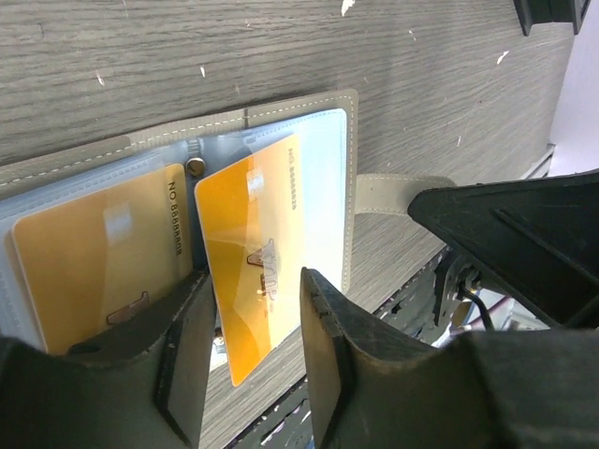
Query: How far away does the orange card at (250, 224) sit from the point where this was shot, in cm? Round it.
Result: 15 cm
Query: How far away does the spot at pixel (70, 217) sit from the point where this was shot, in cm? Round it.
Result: 10 cm
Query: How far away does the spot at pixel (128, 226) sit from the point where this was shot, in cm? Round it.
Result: 11 cm
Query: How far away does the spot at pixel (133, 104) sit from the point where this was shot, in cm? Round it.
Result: 11 cm
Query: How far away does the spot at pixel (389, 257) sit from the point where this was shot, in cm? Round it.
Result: 29 cm
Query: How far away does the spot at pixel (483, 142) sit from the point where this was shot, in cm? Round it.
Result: 38 cm
